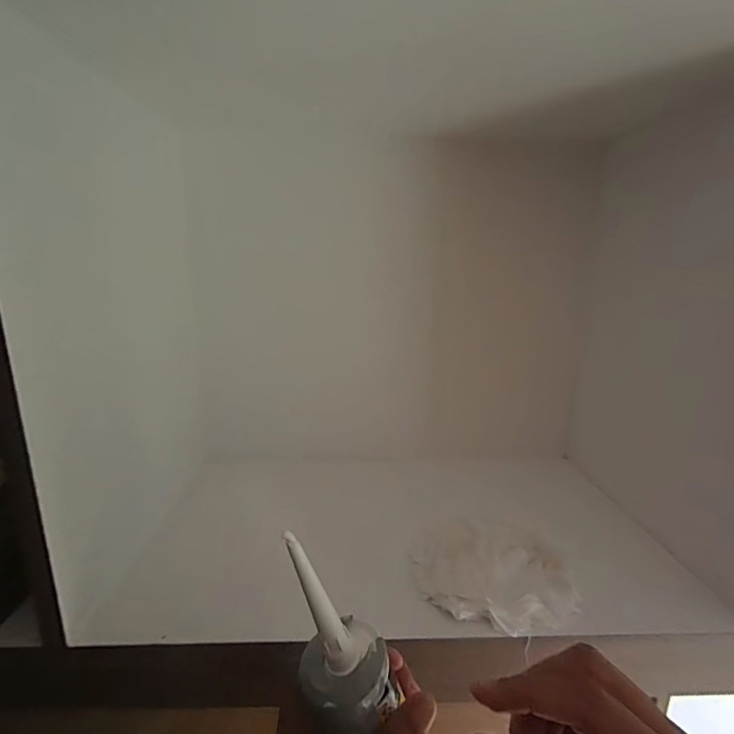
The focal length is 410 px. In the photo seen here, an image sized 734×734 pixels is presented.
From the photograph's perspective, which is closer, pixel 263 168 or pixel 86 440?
pixel 86 440

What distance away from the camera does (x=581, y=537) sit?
23.56 inches

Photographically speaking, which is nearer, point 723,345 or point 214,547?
point 723,345

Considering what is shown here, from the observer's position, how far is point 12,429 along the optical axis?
1.049 ft

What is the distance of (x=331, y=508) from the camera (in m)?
0.71

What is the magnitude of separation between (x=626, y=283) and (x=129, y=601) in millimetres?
810

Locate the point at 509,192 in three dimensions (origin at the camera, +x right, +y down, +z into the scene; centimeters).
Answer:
(24.0, -29.4, 69.7)

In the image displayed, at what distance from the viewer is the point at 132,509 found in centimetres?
54.2

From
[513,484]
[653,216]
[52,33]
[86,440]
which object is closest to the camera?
[52,33]

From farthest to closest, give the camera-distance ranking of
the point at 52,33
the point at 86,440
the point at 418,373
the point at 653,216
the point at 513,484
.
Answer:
the point at 418,373 > the point at 513,484 > the point at 653,216 > the point at 86,440 > the point at 52,33

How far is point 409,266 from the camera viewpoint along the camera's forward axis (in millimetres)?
754

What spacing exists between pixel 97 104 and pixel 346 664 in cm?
52.9

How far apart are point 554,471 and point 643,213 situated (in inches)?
15.81

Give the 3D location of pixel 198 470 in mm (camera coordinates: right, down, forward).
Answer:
(-251, 154, 619)

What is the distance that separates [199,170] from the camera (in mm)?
548

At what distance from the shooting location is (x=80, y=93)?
1.283 feet

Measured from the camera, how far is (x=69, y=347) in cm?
44.1

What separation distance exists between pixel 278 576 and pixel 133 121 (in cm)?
65.0

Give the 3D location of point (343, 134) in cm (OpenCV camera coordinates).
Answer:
(-3.7, -37.0, 65.9)

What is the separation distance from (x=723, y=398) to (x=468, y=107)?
1.796 ft

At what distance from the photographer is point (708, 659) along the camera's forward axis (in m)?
0.43

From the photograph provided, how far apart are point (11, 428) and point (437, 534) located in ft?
1.96

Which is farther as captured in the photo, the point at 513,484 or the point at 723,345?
the point at 513,484
